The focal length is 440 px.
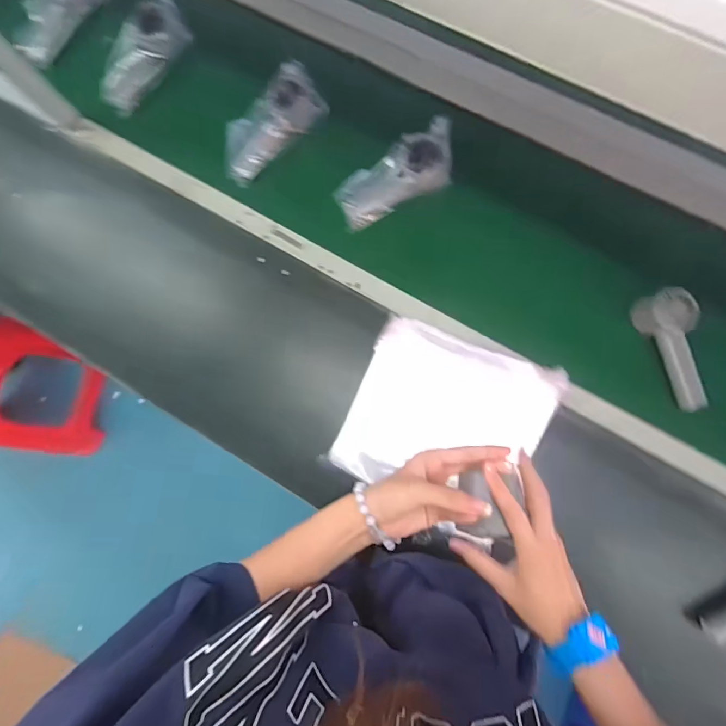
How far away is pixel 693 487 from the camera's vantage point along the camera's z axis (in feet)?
1.937

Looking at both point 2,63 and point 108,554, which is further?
point 108,554

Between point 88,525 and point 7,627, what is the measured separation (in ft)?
1.063

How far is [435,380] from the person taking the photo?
607 millimetres

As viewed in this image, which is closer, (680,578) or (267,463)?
(680,578)

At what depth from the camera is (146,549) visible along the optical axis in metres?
1.493

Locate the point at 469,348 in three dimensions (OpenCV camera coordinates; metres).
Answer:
(0.149, -0.020, 0.606)

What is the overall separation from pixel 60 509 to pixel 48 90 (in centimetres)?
120.5

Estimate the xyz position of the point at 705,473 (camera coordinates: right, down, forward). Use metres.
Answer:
(0.475, 0.154, 0.606)

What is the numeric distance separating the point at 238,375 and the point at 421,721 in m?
0.759

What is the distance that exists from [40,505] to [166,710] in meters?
1.409

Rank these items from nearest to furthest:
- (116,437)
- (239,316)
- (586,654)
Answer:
1. (586,654)
2. (239,316)
3. (116,437)

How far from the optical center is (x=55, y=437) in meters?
1.220

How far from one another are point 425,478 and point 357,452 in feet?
0.729

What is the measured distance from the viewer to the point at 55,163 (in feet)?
2.332

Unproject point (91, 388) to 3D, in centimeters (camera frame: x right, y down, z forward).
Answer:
(-77.9, 7.4, 125.3)

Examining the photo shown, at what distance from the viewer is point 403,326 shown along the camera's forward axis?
61.2 centimetres

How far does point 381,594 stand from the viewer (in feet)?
1.424

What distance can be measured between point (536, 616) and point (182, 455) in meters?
1.357

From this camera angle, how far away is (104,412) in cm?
130.7

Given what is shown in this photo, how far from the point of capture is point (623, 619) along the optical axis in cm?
67.0

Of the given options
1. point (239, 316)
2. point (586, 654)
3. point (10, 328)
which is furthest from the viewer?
point (10, 328)

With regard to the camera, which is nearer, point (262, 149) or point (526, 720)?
point (526, 720)
